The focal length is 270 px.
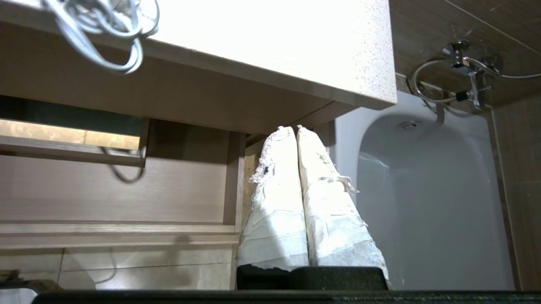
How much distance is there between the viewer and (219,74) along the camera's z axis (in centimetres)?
38.0

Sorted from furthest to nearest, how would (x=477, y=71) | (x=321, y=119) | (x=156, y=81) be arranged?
(x=477, y=71), (x=321, y=119), (x=156, y=81)

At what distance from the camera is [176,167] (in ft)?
2.54

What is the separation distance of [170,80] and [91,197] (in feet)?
1.47

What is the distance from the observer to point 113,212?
68.6 cm

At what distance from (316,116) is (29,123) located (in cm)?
64.8

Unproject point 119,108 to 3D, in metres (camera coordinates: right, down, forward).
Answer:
(-0.296, -0.087, 0.529)

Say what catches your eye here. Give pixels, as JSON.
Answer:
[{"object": "bathtub", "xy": [426, 198]}, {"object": "cord", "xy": [105, 25]}]

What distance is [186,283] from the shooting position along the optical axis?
2.891ft

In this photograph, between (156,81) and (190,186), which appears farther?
(190,186)

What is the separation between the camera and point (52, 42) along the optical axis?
0.30 meters

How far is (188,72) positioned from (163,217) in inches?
19.67

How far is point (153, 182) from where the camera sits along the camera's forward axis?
738 mm

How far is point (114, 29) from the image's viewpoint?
28.0 centimetres

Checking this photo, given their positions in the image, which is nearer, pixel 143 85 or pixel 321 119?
pixel 143 85

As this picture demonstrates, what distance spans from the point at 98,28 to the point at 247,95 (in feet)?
0.76

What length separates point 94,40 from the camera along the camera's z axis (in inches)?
11.24

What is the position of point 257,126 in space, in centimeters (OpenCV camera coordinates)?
(-3.4, -6.4, 66.2)
